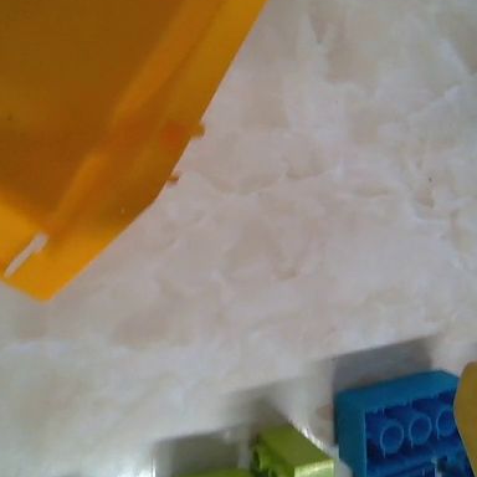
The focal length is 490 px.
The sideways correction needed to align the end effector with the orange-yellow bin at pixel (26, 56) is three inches to the left.
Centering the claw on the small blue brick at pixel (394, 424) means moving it three inches to the right and four inches down.
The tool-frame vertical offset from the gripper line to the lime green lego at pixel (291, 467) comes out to four inches down.
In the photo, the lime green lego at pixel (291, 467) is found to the right of the gripper.
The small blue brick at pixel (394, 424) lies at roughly eight inches from the camera.
